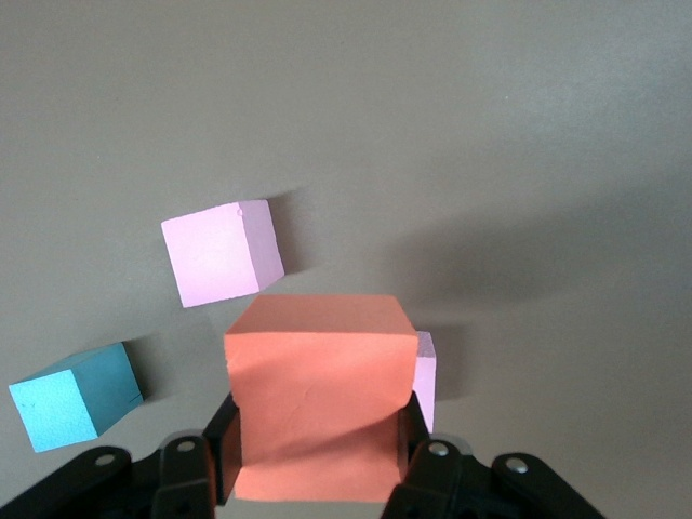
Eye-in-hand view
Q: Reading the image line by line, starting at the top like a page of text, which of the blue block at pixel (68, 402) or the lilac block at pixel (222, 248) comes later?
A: the blue block
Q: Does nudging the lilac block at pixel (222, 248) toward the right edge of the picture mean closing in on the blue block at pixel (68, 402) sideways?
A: no
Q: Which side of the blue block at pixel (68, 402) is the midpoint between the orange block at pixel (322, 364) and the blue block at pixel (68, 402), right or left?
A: right
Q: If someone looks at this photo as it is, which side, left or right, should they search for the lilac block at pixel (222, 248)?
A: left
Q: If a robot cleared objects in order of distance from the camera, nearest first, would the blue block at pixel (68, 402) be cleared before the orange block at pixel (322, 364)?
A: no
